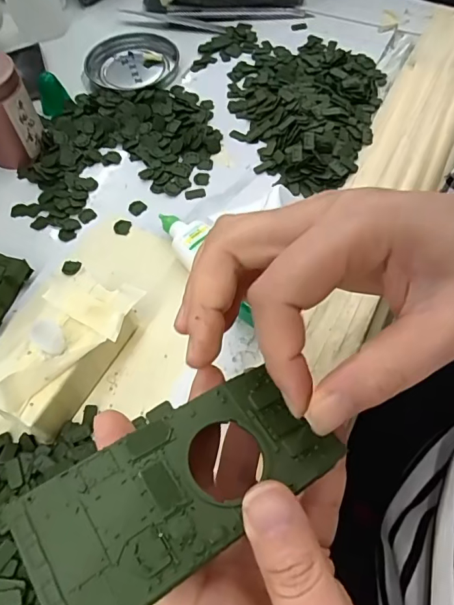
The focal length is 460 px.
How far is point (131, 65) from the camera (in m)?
0.398
